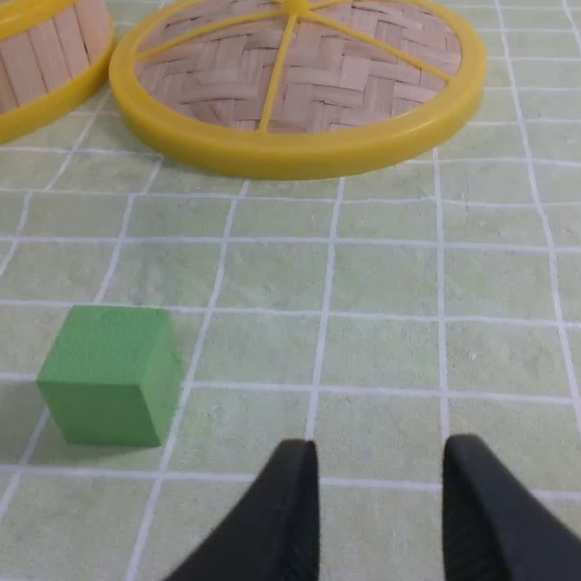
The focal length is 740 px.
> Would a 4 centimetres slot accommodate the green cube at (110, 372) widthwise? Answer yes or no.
No.
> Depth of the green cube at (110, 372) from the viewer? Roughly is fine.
24 centimetres.
